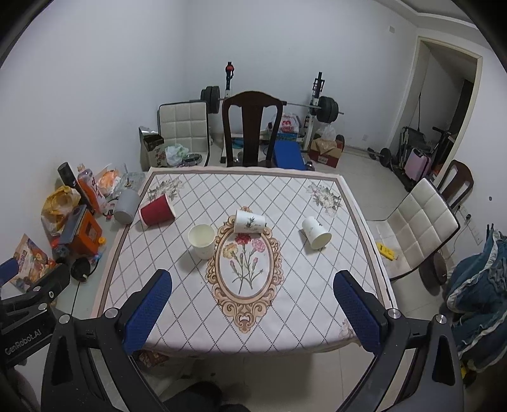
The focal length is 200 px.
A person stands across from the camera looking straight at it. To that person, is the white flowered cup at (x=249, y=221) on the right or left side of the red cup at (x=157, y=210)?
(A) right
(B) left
B
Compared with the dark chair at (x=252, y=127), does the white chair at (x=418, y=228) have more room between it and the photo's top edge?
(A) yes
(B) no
A
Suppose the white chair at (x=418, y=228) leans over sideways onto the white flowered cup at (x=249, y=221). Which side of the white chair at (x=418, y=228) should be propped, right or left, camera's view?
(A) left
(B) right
A
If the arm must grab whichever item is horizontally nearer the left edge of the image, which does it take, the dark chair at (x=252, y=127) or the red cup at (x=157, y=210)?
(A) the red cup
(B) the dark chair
A
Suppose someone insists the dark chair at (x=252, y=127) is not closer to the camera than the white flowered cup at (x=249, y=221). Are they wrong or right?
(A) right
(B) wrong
A
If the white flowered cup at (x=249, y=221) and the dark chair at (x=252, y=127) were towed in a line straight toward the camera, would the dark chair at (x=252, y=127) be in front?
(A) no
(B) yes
A
